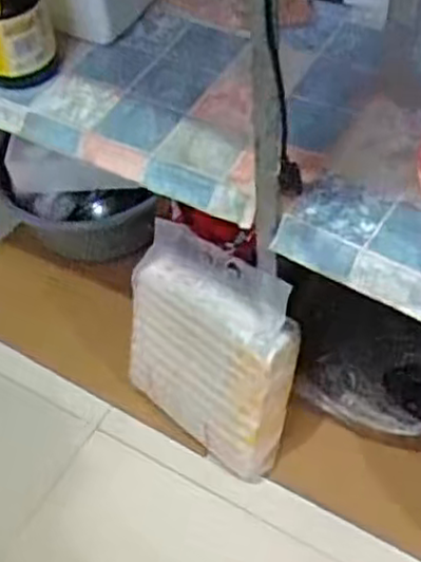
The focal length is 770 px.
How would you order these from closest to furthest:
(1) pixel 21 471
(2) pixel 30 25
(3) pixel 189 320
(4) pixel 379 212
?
1. (4) pixel 379 212
2. (2) pixel 30 25
3. (3) pixel 189 320
4. (1) pixel 21 471

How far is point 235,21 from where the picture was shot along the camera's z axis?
3.657 ft

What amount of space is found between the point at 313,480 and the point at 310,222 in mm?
440

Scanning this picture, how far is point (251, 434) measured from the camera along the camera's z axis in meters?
1.087

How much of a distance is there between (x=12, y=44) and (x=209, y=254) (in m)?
0.375

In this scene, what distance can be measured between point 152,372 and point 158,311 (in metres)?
0.109

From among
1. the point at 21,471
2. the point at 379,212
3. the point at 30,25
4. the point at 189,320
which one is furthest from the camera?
the point at 21,471

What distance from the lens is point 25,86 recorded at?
1.035 meters

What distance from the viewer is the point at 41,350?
1.316 meters

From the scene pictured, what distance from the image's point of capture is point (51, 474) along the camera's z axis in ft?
3.918

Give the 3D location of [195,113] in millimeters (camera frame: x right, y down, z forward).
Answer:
(-20, -219, 1011)

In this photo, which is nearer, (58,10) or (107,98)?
(107,98)

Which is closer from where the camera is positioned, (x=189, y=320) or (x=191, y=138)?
(x=191, y=138)

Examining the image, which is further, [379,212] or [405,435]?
[405,435]

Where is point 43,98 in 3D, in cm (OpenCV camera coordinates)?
(-21.9, -23.9, 101.3)

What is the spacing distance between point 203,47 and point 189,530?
69.4 centimetres

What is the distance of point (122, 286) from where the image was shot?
1367 mm

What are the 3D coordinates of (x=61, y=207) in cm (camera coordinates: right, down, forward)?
(-25.7, -12.6, 132.3)

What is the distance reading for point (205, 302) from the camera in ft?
3.534

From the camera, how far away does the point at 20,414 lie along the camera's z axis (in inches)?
49.51

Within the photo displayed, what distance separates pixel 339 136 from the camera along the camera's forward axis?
3.082 ft

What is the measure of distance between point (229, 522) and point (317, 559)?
135 millimetres

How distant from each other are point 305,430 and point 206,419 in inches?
6.02
